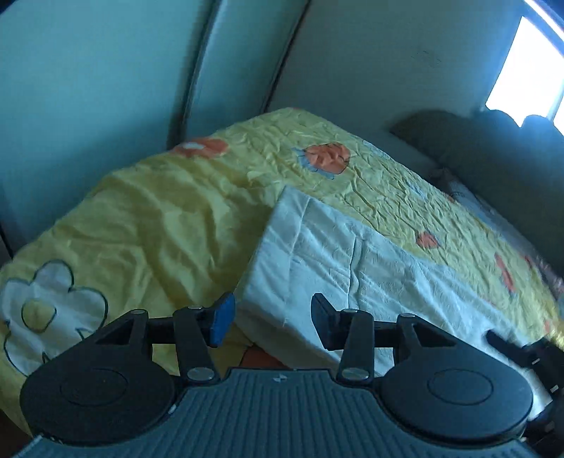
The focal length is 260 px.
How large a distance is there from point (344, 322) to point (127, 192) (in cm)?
25.4

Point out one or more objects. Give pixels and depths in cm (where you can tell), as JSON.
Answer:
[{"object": "white towel", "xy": [353, 268], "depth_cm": 28.7}, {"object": "bright window", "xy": [522, 70]}, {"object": "yellow flowered bedspread", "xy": [148, 211], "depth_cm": 23.5}, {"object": "dark pillow", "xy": [476, 152], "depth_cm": 118.1}]

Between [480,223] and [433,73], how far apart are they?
951 mm

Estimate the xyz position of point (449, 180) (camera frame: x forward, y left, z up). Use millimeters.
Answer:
(1189, -931, 306)

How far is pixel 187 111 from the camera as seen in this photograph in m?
0.85

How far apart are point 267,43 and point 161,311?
4.387ft

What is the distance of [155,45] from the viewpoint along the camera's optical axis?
1.754 ft

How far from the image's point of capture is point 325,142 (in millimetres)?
592

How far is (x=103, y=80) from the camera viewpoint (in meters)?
0.46

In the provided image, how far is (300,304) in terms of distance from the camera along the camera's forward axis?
0.21 metres

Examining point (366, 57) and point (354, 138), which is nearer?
point (354, 138)

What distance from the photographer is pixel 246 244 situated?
10.54 inches

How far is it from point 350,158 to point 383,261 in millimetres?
357

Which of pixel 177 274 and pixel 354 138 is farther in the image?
pixel 354 138

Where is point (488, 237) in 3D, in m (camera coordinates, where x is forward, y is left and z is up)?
(0.672, -0.699, -0.004)

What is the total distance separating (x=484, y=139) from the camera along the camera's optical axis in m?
1.12

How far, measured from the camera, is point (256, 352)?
190mm

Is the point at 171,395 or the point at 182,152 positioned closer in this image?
the point at 171,395
